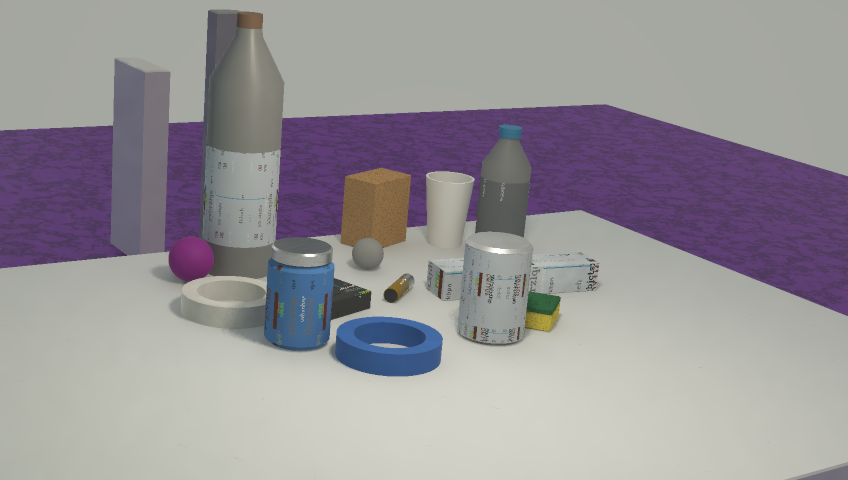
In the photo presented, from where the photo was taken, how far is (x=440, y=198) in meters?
1.791

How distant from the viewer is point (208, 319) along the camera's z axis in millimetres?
1451

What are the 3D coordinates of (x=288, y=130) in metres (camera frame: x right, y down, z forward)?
(-0.646, -0.522, 6.442)

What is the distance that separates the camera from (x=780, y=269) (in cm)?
486.7

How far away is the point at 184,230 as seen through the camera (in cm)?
469.7

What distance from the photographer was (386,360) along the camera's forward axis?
1356 mm

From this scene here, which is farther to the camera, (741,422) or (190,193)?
(190,193)

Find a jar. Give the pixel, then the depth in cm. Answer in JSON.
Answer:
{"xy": [299, 293], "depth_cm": 138.3}

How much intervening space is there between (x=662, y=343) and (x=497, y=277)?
220 mm

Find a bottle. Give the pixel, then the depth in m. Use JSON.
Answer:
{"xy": [243, 153], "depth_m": 1.570}

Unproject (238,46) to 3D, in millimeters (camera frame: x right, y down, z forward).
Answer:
(-214, -223, 1560)

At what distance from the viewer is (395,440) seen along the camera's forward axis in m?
1.215

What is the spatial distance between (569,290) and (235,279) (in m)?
0.418

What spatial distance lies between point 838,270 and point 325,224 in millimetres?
1874

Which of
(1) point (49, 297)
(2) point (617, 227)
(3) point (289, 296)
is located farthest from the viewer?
(2) point (617, 227)

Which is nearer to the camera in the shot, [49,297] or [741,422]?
[741,422]

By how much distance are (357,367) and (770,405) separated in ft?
1.381

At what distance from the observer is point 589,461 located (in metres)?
1.208

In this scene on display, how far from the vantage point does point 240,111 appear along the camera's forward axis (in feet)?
5.106
